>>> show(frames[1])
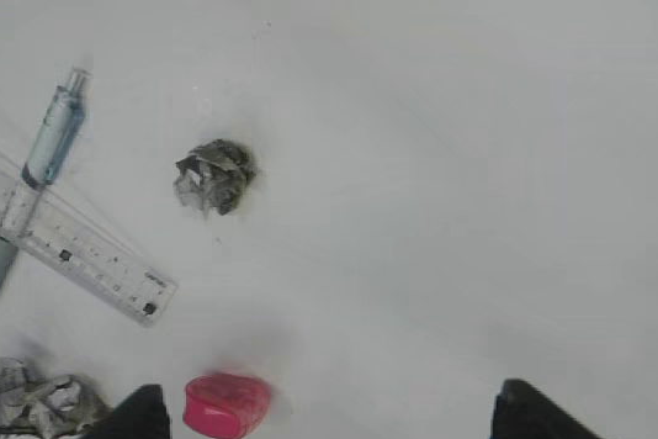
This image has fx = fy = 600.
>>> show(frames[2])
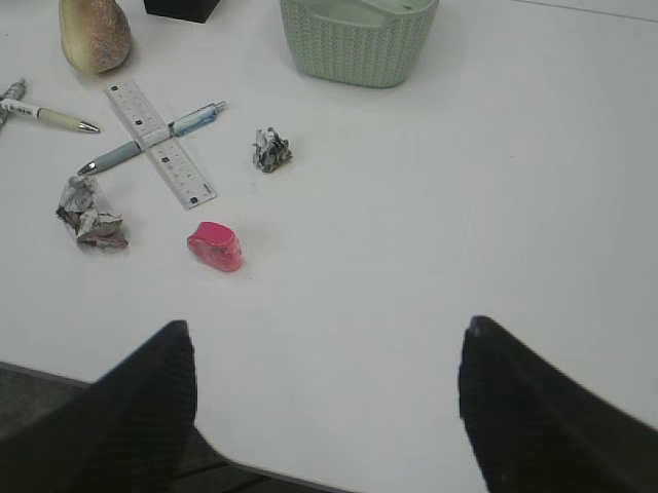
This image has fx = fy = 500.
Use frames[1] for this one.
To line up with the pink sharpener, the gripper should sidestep left.
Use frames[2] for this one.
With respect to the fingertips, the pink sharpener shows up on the left side of the frame.
